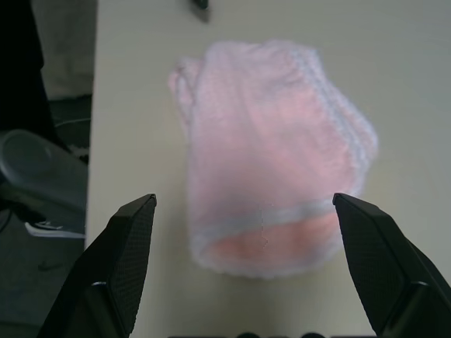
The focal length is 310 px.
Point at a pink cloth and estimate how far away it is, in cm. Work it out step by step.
Pixel: (279, 141)
Edges: (188, 167), (376, 143)
Size in pixels = √((376 - 188)² + (167 - 143)²) = 190 px
Actual size ≈ 14.7 cm
Depth = focal length × actual size / size in pixels = 310 × 14.7 / 190 = 24.0 cm
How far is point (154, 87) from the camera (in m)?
0.266
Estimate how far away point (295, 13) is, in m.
0.333
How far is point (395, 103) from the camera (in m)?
0.268
